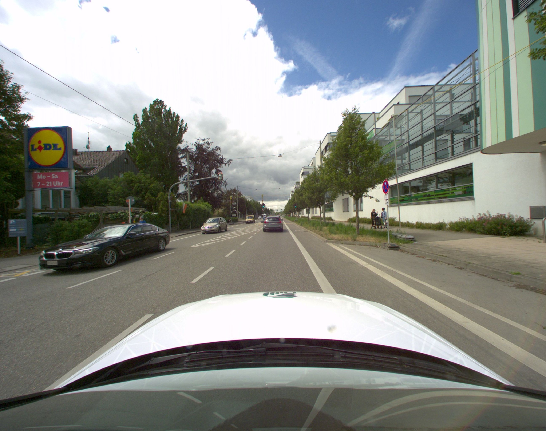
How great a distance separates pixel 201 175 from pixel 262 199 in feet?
53.4

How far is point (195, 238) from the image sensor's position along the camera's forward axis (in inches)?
626

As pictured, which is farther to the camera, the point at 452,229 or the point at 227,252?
the point at 452,229

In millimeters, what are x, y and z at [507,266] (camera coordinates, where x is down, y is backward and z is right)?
(1245, -4958, 5598)

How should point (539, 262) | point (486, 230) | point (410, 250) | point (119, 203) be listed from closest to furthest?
point (539, 262) → point (410, 250) → point (486, 230) → point (119, 203)

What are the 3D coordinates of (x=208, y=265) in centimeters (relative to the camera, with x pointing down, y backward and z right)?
(159, -646, -217)

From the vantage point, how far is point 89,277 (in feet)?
19.0

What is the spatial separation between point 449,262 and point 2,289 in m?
12.0

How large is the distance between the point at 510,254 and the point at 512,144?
482 cm

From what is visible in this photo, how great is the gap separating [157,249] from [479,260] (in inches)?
489

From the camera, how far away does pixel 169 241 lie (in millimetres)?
10620

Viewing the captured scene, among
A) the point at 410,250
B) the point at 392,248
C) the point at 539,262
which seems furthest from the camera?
the point at 392,248

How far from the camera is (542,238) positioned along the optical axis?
303 inches

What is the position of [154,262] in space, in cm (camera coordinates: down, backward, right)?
(171, -732, -438)

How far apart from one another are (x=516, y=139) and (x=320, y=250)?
7.96 meters

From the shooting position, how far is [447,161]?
44.7 feet

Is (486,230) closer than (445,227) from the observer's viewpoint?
Yes

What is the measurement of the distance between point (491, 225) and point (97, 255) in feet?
51.5

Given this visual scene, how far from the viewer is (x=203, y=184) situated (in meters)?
42.7

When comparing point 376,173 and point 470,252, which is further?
point 376,173

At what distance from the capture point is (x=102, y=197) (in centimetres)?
2184

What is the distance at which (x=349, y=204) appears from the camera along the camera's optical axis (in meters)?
33.0

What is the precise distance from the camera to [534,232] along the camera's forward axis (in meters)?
9.08
